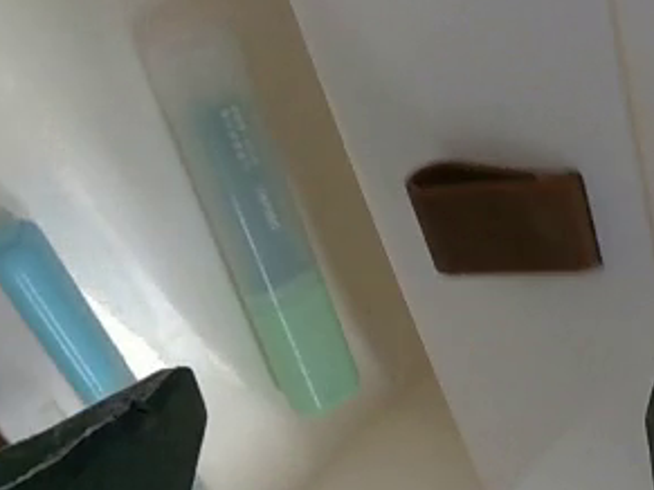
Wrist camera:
For my lab report, what is the width of the green highlighter (inches)? Number only.
Answer:
1.0
I'd like the real length of the green highlighter, please. Report lengths in inches. Number only.
Answer:
5.0
